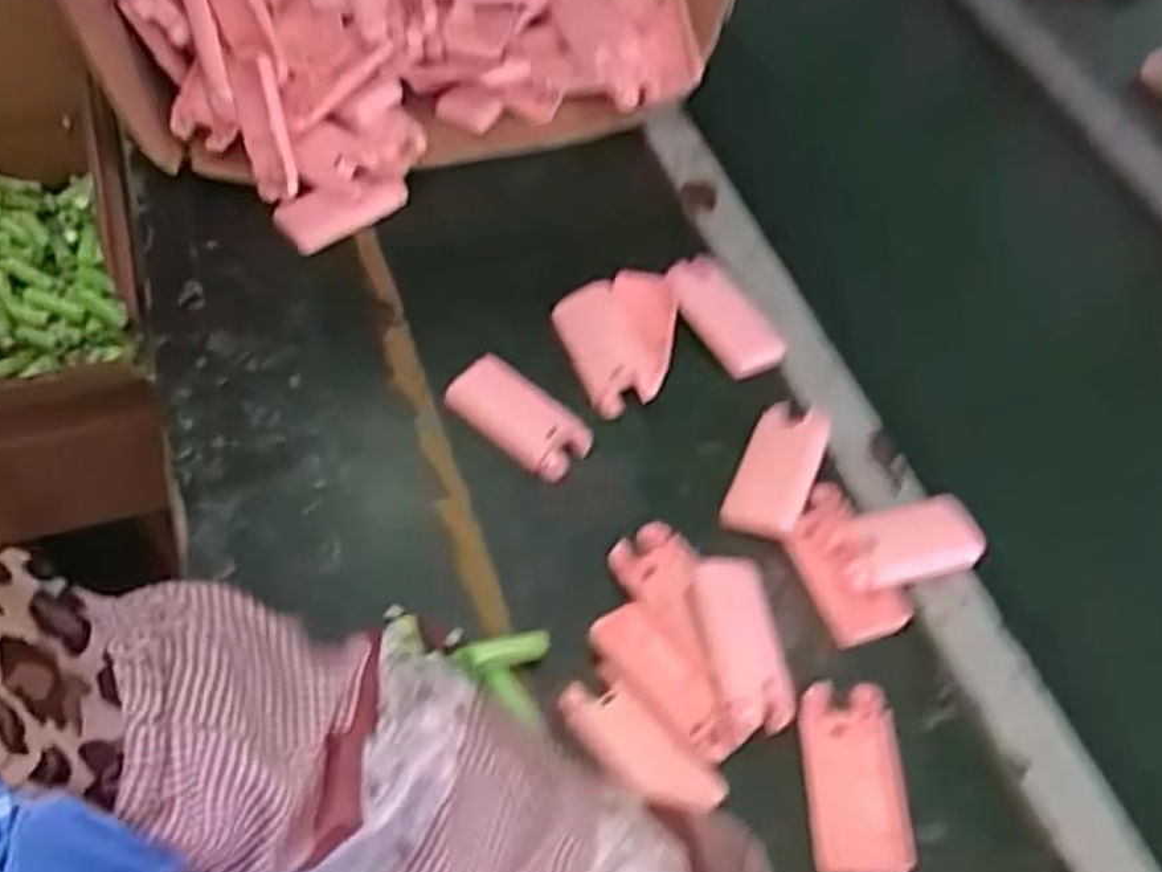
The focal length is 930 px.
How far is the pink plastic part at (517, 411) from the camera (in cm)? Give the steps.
Endpoints: (465, 369), (581, 459)
Real size: about 9.3 cm
Apparent size = sqrt((581 - 465)^2 + (459 - 369)^2) = 147 px
Distance = focal length * real size / apparent size = 930 * 9.3 / 147 = 58.8 cm
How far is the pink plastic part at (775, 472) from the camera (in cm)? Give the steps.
Endpoints: (811, 409), (757, 536)
Real size: about 8.5 cm
Apparent size = sqrt((811 - 757)^2 + (536 - 409)^2) = 138 px
Distance = focal length * real size / apparent size = 930 * 8.5 / 138 = 57.3 cm
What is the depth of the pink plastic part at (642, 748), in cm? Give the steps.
Endpoints: (569, 685), (712, 810)
Real size: about 9.9 cm
Apparent size = sqrt((712 - 569)^2 + (810 - 685)^2) = 190 px
Distance = focal length * real size / apparent size = 930 * 9.9 / 190 = 48.5 cm
